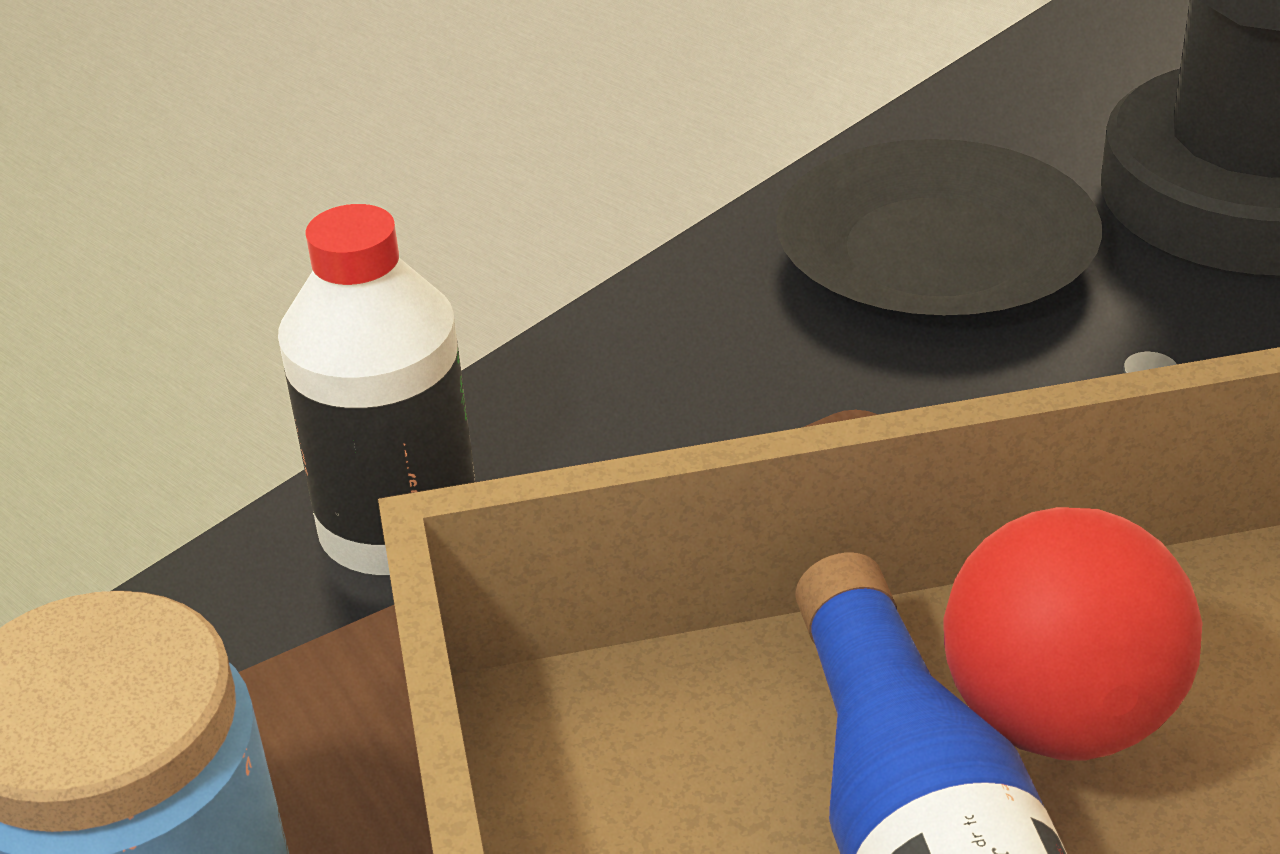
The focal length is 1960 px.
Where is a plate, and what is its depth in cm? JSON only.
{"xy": [939, 227], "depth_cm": 87.3}
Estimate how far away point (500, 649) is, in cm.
67.0
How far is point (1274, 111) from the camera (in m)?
0.82
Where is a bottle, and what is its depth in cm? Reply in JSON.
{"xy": [371, 382], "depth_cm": 66.3}
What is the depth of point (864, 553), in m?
0.68
